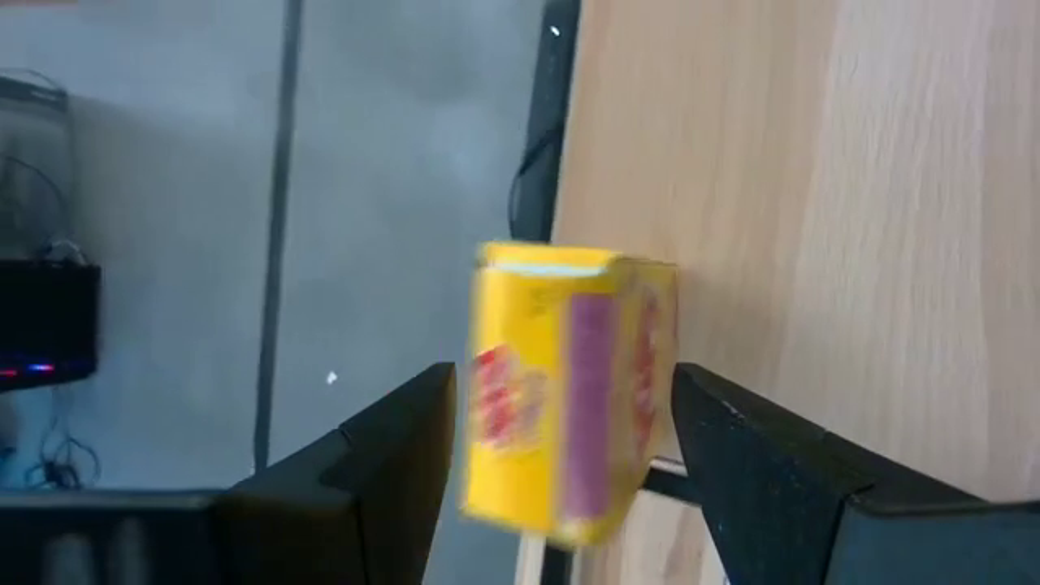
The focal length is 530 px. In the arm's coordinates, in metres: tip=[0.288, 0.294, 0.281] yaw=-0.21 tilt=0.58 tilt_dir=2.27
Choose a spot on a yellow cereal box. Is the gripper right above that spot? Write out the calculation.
Yellow cereal box: at (572, 342)
Where the gripper would land: (597, 377)
Offset right in the picture ~ -0.004 m
Offset up in the picture ~ 0.009 m
Picture right, in the arm's axes = (cos(yaw), sin(yaw)) = (cos(-0.21), sin(-0.21)) = (0.978, -0.208)
Picture up, in the arm's axes = (-sin(yaw), cos(yaw)) = (0.208, 0.978)
Move = offset right * picture right + offset up * picture up = -0.004 * (0.978, -0.208) + 0.009 * (0.208, 0.978) = (-0.002, 0.010) m
Goal = tip + move = (0.288, 0.294) + (-0.002, 0.010) = (0.286, 0.304) m
Length of the move = sqrt((-0.002)**2 + 0.010**2) = 0.010 m
Lined up (within 0.02 m)? 0.010 < 0.02, so yes
